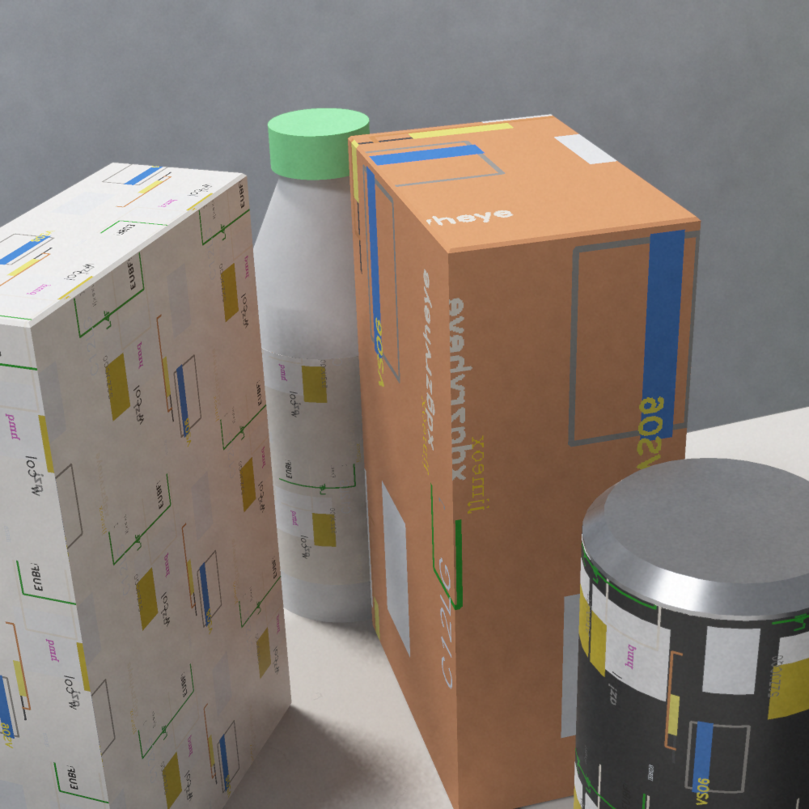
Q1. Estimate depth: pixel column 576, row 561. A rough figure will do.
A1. 35 centimetres.

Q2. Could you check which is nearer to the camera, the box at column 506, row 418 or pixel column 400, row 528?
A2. The box at column 506, row 418.

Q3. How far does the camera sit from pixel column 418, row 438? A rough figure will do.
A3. 36 centimetres.

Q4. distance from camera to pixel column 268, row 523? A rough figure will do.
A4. 40 centimetres.

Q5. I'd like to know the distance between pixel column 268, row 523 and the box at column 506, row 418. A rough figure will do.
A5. 9 centimetres.

